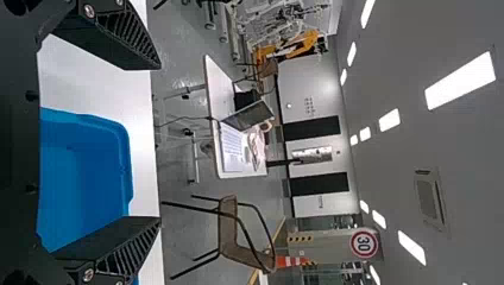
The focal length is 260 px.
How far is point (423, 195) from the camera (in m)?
3.85
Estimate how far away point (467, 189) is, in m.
2.83
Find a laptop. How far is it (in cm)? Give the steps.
Location: (256, 113)
Edge pixels: (223, 160), (257, 101)
Size in pixels = sqrt((257 - 223)^2 + (160 - 101)^2) = 68 px
Real size ≈ 32.5 cm
Depth = focal length * real size / size in pixels = 260 * 32.5 / 68 = 124.3 cm
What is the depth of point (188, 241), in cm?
219.8
